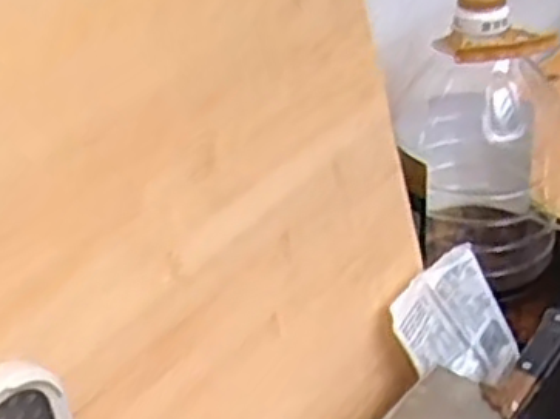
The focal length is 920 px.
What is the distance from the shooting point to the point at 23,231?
0.515 metres

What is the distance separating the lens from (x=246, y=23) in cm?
64.9

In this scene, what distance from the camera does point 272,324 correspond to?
2.260 feet

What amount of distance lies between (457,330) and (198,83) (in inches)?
14.05

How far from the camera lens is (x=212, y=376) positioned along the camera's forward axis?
644 millimetres

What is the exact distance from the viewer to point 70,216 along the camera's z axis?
1.774 feet

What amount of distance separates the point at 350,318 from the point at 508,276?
190mm

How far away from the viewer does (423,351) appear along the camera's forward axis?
794mm

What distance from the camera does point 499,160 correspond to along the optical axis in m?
0.924

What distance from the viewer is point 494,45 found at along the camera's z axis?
75.7 centimetres

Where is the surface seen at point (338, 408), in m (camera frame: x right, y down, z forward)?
(0.050, 0.169, 0.780)

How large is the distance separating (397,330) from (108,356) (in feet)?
1.013

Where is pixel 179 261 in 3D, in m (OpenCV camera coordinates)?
(-0.066, 0.034, 0.608)

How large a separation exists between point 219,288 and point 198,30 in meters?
0.178

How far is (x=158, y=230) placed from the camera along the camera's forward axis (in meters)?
0.594

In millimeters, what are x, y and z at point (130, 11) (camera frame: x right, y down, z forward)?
(-92, -123, 566)

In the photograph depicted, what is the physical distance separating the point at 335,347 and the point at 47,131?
0.339 m

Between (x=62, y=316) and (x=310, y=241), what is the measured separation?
235mm

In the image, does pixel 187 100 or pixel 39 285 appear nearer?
pixel 39 285
